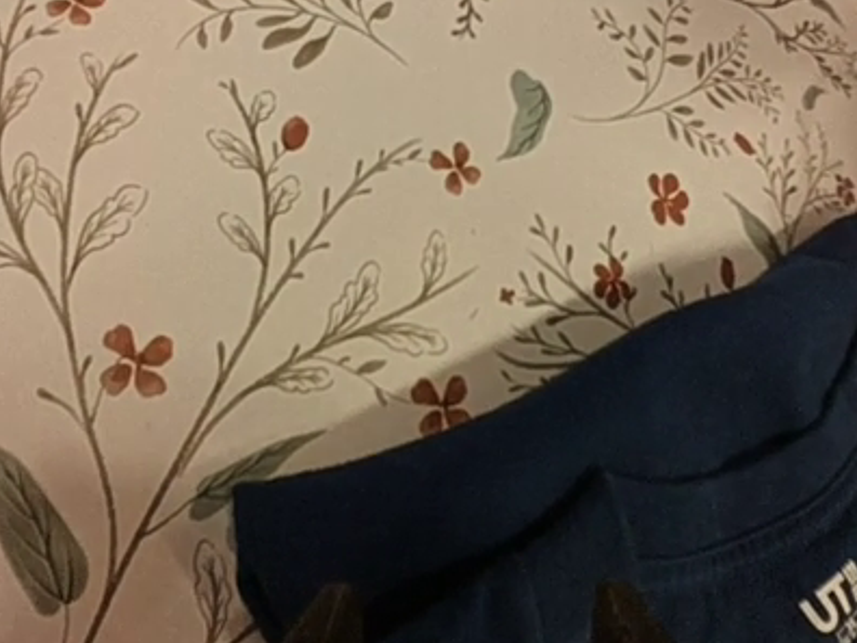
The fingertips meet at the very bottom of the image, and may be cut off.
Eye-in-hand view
Q: From the wrist camera view, how far is the blue cloth seen at (743,464) from the fingertips?
A: 9.7cm
Q: For the hand to aim right at the floral cloth seen at (267,92), up or down according to its camera?
A: Up
Q: left or right to line up w/ the floral cloth seen at (267,92)?
A: Left
Q: Along the approach vector, what's the offset from the TCP to the floral cloth seen at (267,92)?
A: 8.7cm
